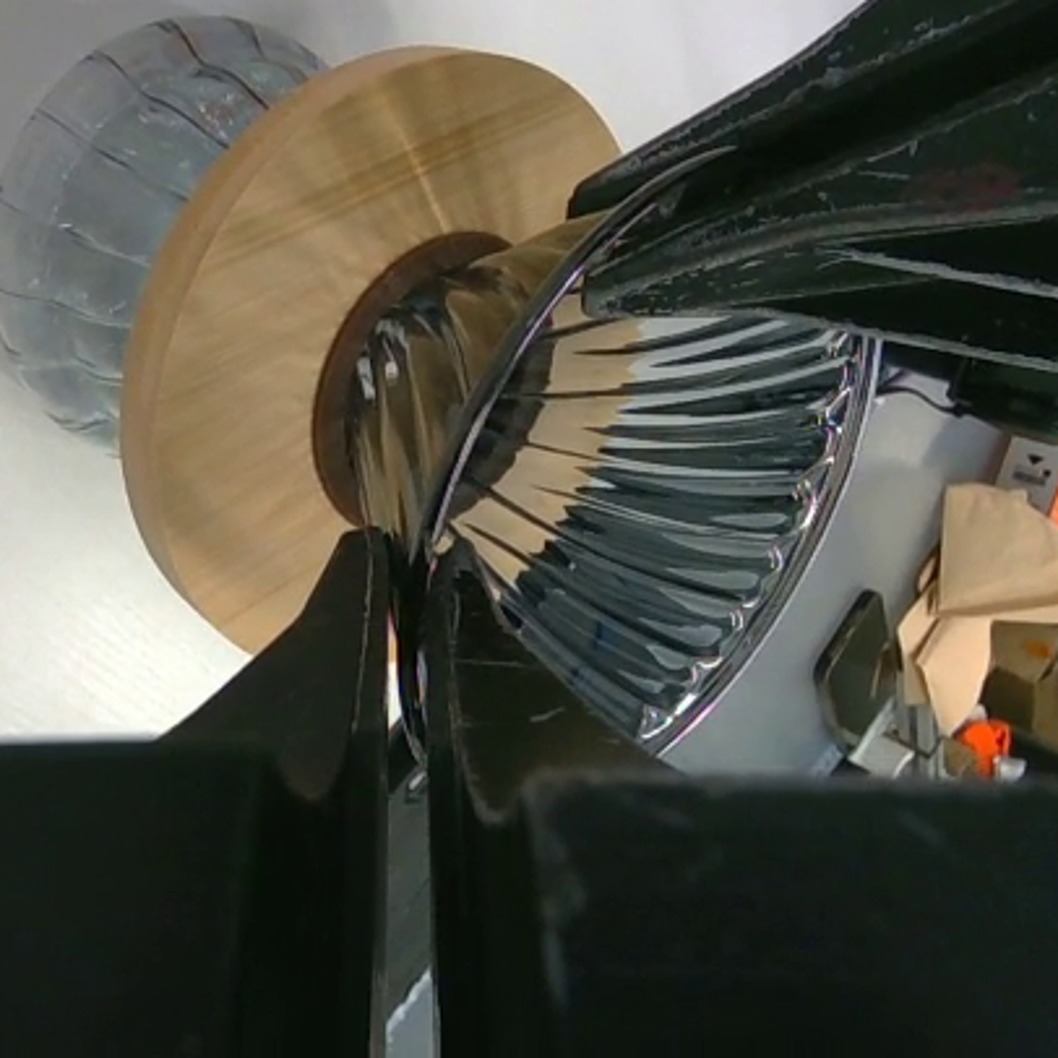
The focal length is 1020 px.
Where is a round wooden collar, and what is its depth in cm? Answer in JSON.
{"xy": [415, 147], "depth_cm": 15.9}
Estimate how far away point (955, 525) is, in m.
0.80
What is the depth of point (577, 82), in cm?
34.1
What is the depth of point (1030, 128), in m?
0.11
